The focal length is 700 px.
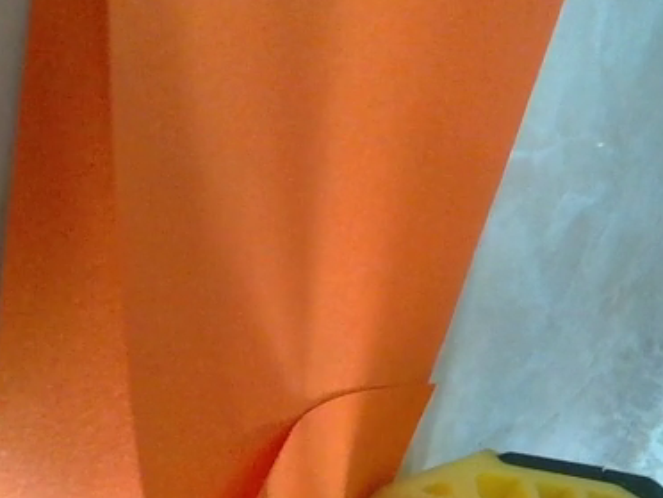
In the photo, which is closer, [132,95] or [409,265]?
[132,95]

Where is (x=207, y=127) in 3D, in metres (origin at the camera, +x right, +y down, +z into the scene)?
(-0.014, -0.014, 0.079)

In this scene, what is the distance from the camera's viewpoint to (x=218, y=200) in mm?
83

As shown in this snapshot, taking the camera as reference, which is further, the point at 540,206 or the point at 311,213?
the point at 540,206

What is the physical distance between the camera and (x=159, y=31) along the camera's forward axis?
7.0 cm

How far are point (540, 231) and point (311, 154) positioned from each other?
88 mm

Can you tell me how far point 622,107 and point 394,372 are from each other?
9.2 centimetres

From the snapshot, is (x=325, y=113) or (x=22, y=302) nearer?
(x=22, y=302)

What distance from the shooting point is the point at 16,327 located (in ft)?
0.225

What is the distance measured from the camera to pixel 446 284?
139mm

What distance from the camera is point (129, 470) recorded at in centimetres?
8.4

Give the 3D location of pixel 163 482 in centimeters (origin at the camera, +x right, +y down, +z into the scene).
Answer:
(-2.1, 3.0, 8.5)

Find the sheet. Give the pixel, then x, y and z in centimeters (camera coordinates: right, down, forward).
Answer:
(282, 131), at (-0.6, -1.5, 9.0)

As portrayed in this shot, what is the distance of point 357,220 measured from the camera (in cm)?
10.9

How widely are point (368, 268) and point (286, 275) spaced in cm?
2.1

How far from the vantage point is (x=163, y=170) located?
0.075 metres

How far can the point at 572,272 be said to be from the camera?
0.194 meters
